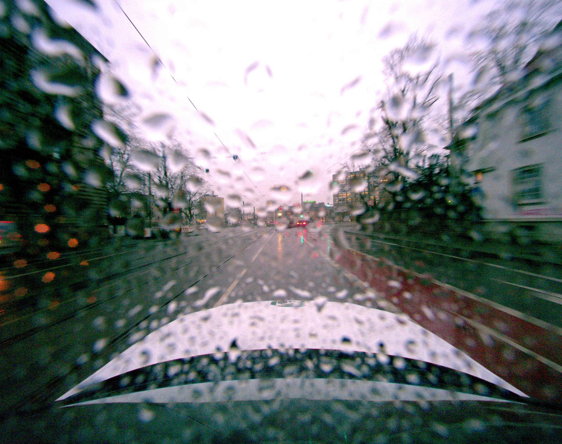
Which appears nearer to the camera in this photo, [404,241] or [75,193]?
[404,241]

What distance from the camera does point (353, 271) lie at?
6.29 m

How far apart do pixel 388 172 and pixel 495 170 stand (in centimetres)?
1377

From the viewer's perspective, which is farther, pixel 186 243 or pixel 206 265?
pixel 186 243

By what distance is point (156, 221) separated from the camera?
39781 millimetres

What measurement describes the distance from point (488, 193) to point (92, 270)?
20.2 meters

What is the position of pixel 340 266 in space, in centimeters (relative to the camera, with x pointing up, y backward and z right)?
(-150, -704, 184)

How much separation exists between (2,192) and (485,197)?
2815cm

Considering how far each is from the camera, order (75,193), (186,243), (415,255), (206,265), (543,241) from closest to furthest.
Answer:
(206,265) → (415,255) → (543,241) → (75,193) → (186,243)

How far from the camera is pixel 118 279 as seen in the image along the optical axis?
577 centimetres

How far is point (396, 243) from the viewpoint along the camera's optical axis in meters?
13.2

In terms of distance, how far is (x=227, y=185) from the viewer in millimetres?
14014

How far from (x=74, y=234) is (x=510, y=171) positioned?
3254cm

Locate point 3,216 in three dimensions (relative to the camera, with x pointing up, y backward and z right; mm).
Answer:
(265, -14301, -19165)

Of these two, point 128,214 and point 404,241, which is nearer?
point 404,241

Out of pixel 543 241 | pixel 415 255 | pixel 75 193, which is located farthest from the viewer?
pixel 75 193

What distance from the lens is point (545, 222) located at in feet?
32.8

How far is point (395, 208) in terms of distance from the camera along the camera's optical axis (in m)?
22.7

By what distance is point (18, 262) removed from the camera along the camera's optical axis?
9857 millimetres

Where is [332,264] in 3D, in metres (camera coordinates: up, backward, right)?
(-1.52, -7.41, 1.68)

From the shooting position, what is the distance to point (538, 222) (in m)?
10.3

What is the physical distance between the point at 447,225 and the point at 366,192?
853cm

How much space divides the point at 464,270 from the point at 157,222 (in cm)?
4486
